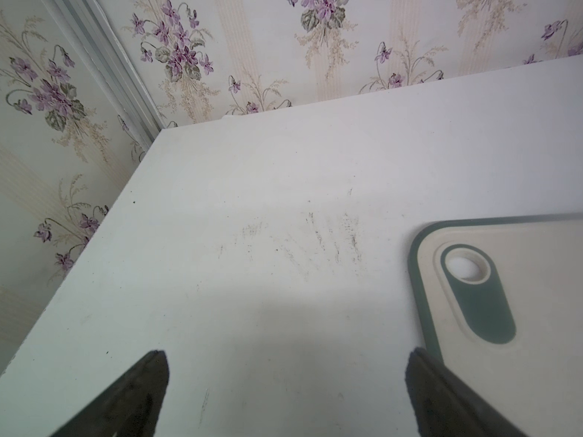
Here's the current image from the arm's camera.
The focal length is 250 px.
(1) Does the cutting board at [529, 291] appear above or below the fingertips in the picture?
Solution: above
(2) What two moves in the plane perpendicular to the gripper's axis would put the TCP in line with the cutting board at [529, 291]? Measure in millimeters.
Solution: right by 154 millimeters, down by 22 millimeters
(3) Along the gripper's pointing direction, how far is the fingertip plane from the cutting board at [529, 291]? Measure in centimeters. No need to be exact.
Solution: 6 centimeters
